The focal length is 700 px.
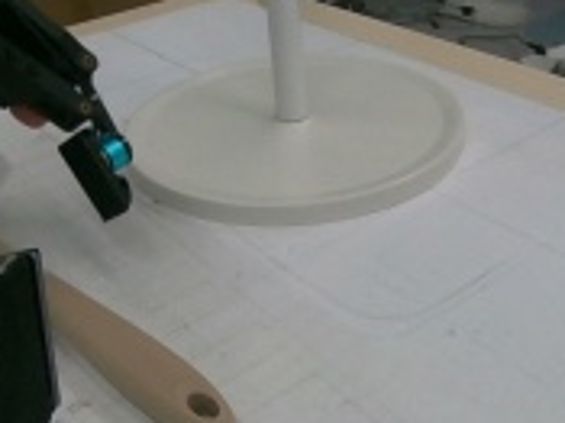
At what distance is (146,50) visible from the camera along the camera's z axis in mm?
610

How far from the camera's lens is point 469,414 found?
243 millimetres

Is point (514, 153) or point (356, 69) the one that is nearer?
point (514, 153)

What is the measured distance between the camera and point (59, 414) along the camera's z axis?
0.261 metres

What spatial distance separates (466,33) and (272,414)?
2.362 m

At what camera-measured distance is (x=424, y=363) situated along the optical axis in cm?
26.7

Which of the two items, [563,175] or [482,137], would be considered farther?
[482,137]

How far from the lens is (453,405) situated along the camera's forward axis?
0.248 meters

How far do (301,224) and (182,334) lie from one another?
0.093 m

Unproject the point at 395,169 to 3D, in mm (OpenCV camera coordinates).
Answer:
(61, -22, 375)

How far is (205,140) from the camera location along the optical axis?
0.424m

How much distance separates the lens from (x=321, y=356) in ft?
0.903

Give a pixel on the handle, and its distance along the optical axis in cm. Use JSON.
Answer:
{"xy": [137, 353], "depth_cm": 26.3}

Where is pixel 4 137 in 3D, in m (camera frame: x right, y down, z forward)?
(-0.186, -0.049, 0.479)

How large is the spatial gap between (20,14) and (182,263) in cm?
12.9

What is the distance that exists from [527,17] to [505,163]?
7.570ft

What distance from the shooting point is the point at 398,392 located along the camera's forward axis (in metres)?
0.256

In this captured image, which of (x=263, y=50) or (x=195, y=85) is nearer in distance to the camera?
(x=195, y=85)
